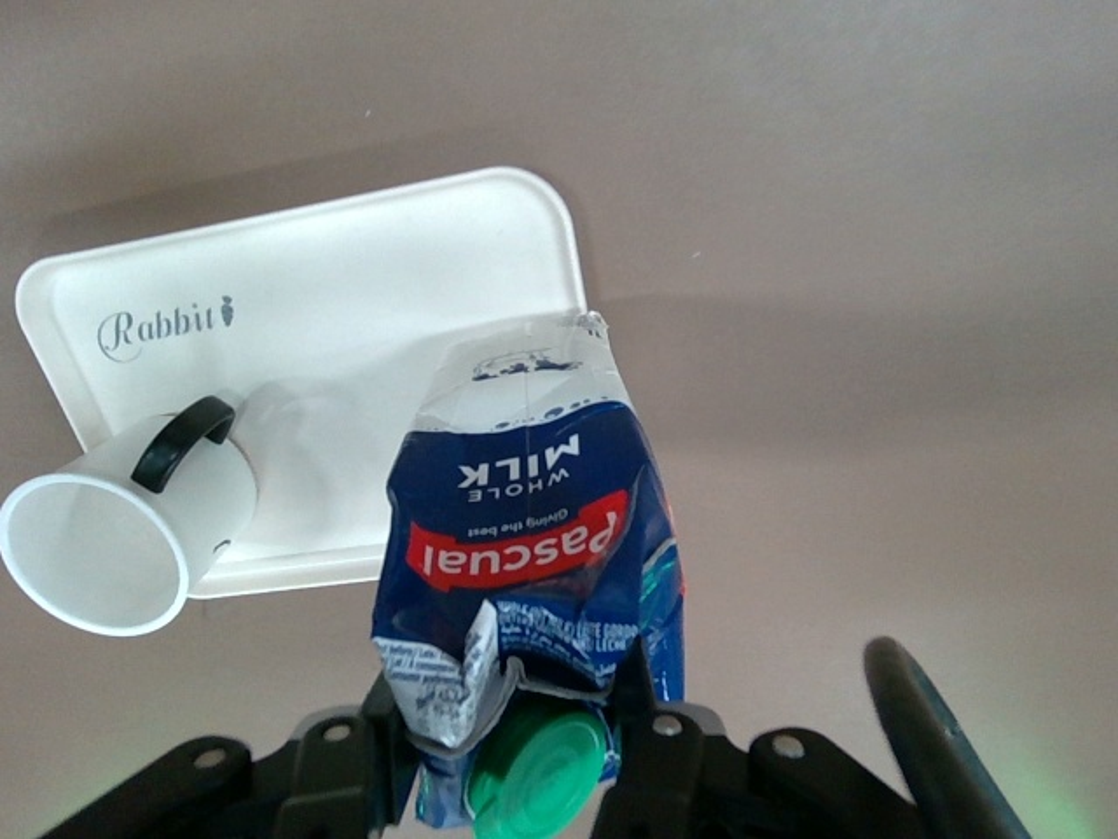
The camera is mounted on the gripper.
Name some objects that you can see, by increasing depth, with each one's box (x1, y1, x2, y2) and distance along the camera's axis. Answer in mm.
- white tray: [16, 168, 585, 598]; 366 mm
- white mug: [0, 397, 257, 636]; 377 mm

